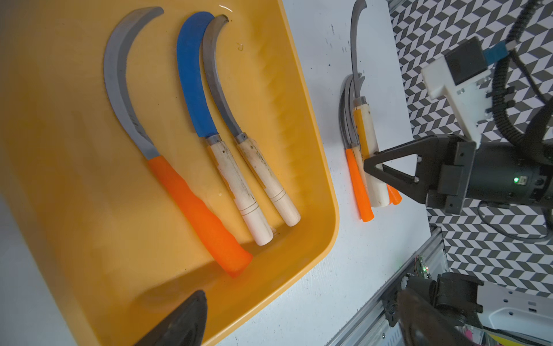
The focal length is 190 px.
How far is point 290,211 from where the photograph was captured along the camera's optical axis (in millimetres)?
264

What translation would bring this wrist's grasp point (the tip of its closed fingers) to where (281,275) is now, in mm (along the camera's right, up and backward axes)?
(-7, -47, -119)

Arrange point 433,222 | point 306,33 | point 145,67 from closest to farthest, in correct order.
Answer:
point 145,67, point 306,33, point 433,222

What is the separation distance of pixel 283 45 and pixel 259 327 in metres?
0.338

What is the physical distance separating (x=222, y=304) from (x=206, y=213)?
0.288 feet

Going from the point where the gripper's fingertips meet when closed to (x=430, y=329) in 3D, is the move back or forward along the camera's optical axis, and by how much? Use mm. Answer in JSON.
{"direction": "back", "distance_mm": 30}

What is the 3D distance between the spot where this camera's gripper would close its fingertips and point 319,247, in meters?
0.151

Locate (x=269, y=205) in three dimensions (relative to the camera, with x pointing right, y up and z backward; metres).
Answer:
(-0.025, -0.032, -0.271)

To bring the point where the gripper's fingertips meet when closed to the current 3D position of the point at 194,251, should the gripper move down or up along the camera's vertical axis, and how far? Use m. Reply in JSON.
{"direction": "down", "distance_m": 0.023}

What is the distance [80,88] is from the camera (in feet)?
0.568

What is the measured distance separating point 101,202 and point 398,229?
562 millimetres

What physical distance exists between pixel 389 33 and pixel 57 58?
724 mm

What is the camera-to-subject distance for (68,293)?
11.1cm

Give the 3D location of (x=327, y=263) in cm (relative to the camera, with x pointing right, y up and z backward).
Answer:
(7.0, -13.5, -33.9)

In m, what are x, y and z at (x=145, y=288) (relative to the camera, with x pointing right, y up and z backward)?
(-0.138, -0.097, -0.186)

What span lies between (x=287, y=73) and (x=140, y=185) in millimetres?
206

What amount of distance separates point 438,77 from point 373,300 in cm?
39.1

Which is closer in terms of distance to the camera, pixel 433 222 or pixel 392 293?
pixel 392 293

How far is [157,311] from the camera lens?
7.28 inches

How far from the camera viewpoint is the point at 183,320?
7.9 centimetres

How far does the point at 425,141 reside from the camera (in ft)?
0.643

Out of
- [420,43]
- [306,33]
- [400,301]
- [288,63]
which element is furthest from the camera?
[420,43]

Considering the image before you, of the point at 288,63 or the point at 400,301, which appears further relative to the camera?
the point at 288,63

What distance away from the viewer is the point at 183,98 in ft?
0.731

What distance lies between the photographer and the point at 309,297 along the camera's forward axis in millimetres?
308

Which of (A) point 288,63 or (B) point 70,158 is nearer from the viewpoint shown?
(B) point 70,158

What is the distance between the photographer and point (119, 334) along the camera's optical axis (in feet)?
0.459
